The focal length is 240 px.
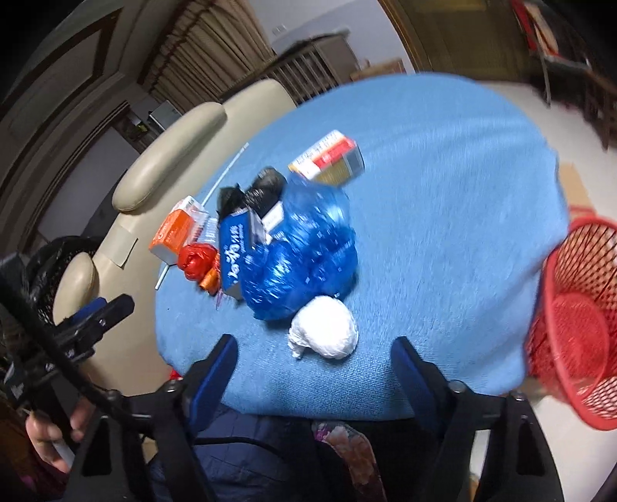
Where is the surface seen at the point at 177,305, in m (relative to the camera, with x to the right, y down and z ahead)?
(-0.225, 0.057, 0.351)

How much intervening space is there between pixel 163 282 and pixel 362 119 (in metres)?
0.529

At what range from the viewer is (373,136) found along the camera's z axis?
0.316 meters

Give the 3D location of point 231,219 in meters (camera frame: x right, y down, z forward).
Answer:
(-0.091, -0.059, 0.253)

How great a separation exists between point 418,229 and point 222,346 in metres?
0.176

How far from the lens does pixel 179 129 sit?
598 mm

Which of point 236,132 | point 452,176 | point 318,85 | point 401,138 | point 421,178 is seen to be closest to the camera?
point 452,176

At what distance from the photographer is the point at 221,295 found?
292mm

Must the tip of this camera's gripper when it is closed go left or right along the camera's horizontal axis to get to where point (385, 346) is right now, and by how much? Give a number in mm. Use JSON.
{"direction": "right", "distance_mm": 50}

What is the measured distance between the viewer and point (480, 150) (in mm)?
191

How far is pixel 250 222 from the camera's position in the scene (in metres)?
0.240

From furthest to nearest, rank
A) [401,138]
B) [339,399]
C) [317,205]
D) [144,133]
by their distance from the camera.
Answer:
[144,133] > [401,138] > [317,205] > [339,399]

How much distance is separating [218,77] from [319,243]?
3816 millimetres

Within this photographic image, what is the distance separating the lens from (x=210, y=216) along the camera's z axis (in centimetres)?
48.7

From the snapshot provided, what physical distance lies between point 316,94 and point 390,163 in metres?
2.166

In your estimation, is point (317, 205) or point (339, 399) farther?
point (317, 205)

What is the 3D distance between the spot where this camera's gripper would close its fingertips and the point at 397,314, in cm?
6.9

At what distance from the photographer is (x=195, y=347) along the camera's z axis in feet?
0.873

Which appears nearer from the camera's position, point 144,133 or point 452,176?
point 452,176

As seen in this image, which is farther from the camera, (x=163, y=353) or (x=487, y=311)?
(x=163, y=353)

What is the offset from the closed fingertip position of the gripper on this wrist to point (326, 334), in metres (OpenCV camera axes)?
(0.008, 0.001, 0.009)

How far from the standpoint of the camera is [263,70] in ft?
5.347

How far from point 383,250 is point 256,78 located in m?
2.525

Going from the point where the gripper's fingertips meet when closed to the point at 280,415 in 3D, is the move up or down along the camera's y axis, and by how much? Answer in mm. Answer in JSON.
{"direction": "down", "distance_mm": 81}

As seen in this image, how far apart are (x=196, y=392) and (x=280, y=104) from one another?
112.6 cm

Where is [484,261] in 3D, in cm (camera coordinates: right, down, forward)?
(12.5, -0.7, 13.9)

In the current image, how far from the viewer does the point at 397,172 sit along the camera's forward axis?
244 mm
